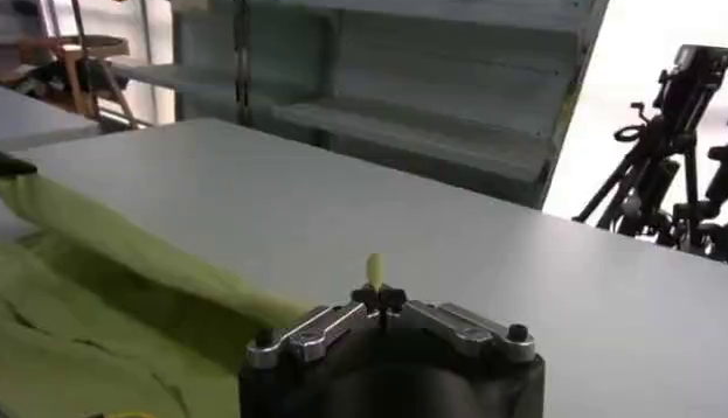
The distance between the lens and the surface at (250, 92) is 1.30 m.
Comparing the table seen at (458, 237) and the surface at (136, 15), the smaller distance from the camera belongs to the table seen at (458, 237).
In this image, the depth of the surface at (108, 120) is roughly 2.77 m.
